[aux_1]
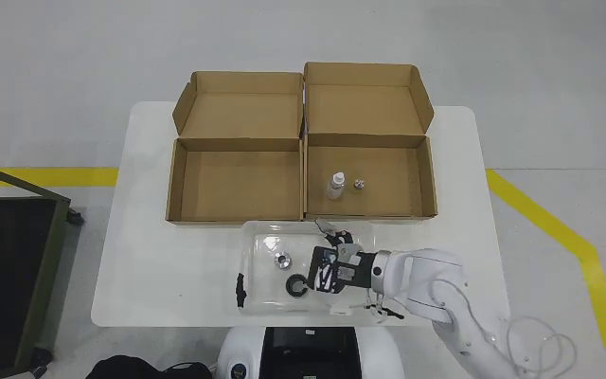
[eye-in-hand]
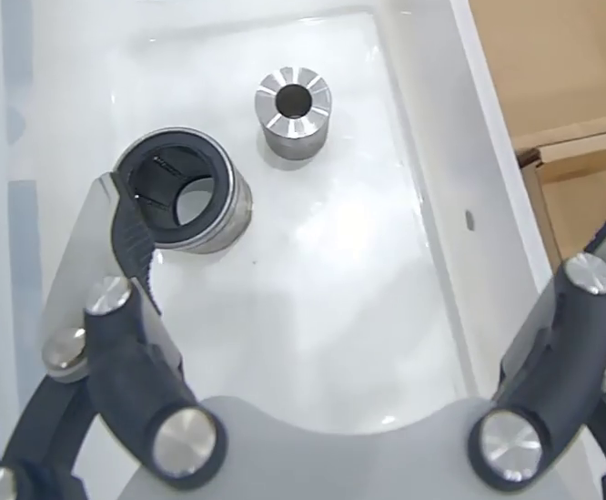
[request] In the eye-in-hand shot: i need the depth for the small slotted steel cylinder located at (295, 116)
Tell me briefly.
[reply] Roughly 8.5 inches from the viewpoint.
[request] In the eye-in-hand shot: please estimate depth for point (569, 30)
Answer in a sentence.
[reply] The camera is 9.8 inches from point (569, 30).
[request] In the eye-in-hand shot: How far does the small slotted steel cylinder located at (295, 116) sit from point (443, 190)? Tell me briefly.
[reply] ~3.6 inches
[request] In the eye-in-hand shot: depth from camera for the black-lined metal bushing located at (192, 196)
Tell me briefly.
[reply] Estimated at 10.1 inches.
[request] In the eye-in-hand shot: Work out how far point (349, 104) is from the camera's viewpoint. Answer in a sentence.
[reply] I'd estimate 10.1 inches.
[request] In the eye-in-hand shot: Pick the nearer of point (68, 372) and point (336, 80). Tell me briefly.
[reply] Going with point (68, 372).
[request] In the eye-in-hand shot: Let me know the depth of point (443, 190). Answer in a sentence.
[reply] It's about 9.1 inches away.
